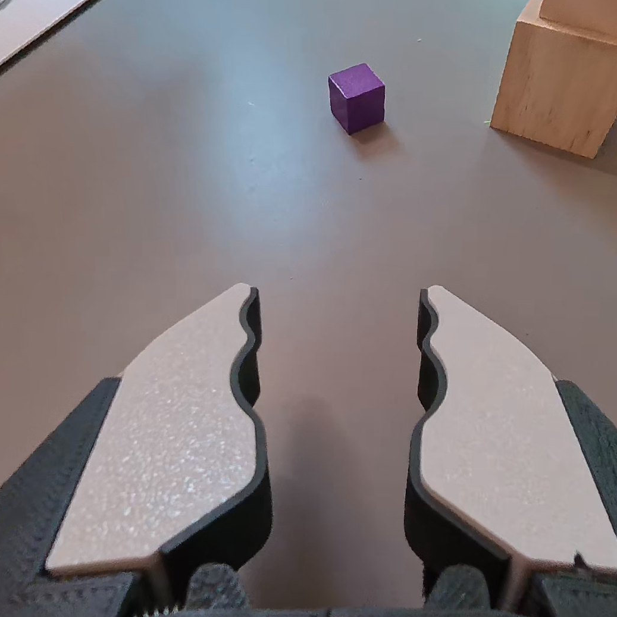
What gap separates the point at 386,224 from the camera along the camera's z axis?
209 millimetres

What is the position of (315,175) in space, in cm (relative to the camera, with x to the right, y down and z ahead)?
(0.5, -6.2, 22.7)

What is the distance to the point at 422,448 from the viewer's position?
0.076 metres

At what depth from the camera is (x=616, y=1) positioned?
16.8cm

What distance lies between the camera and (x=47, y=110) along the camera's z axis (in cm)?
27.0

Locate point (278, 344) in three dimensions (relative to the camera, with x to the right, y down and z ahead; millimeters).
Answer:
(-10, 14, 186)

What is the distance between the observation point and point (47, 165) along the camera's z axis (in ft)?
0.816

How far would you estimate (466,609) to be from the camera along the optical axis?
2.14 inches

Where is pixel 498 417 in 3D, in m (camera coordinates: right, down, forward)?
(0.034, 0.019, 0.082)

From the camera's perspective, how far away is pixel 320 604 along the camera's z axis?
0.461ft

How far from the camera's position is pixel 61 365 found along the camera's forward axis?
0.628 ft

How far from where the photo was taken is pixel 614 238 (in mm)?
192
